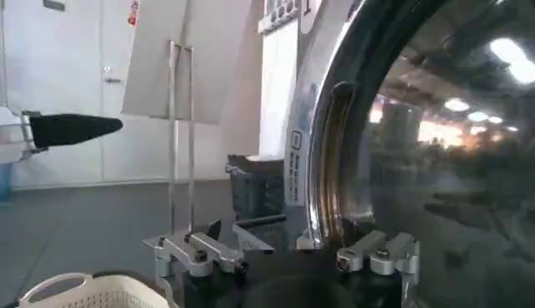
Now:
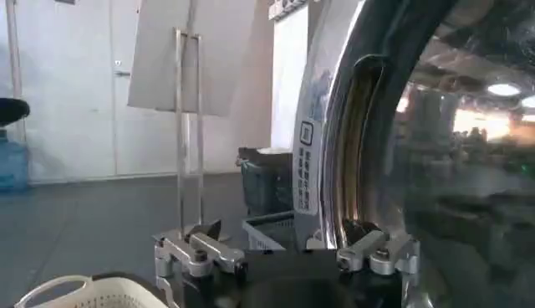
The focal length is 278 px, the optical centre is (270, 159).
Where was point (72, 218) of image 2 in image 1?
[59, 224]
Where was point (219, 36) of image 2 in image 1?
[211, 48]
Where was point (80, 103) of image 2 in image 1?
[68, 109]
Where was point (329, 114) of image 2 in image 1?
[314, 126]
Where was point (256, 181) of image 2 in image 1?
[245, 187]
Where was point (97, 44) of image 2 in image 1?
[86, 51]
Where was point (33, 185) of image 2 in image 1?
[17, 191]
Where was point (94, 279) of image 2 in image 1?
[94, 276]
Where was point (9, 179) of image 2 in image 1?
out of view
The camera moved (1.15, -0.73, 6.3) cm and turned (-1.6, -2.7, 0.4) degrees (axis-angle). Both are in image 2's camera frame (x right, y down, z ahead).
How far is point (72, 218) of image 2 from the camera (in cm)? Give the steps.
In image 1: (59, 224)
Lens distortion: small
With the camera's turn undone = (59, 224) rotated by (1.6, 2.7, -0.4) degrees = (81, 215)
Shift in x = 81 − 72 = 9 px, too small to triangulate
Estimated depth ≈ 167.4 cm
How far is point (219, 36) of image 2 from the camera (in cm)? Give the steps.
In image 1: (211, 48)
Lens distortion: small
With the camera's turn undone = (211, 48) rotated by (1.6, 2.7, -0.4) degrees = (223, 40)
Shift in x = 223 − 219 = 4 px, too small to triangulate
Estimated depth ≈ 135.6 cm
